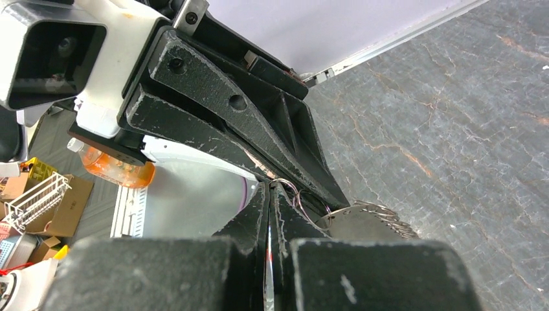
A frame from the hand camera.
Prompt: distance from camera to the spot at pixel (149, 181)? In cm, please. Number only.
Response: 74.2

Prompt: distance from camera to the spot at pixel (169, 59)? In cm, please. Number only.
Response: 12.4

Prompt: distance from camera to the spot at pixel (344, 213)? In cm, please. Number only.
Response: 14.6

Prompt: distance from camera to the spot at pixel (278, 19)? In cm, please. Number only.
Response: 57.7

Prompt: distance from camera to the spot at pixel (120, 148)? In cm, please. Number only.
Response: 44.4

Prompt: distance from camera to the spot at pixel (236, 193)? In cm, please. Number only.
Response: 59.5

